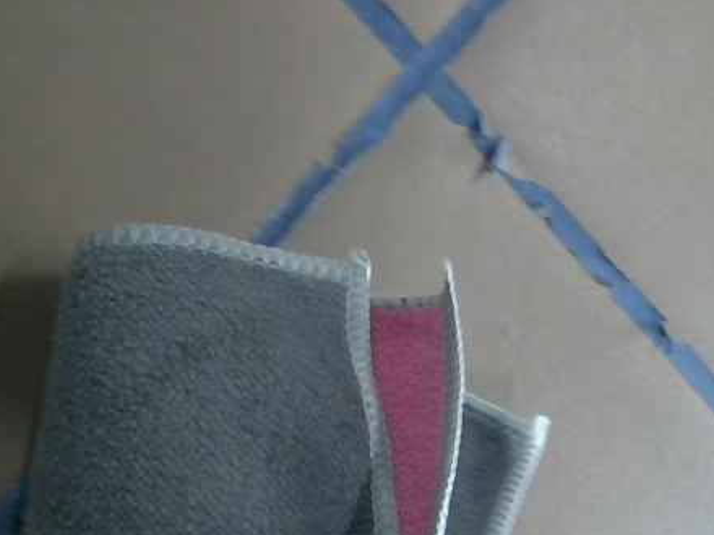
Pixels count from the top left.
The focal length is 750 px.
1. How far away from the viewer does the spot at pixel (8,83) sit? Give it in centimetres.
Around 20.0 cm
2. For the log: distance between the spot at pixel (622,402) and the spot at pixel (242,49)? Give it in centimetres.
Around 17.4 cm
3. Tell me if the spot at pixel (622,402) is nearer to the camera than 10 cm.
No
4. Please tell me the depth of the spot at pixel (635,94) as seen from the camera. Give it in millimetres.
Around 277 mm
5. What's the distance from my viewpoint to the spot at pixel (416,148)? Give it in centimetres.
Around 24.4 cm
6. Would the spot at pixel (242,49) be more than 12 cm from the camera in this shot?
Yes
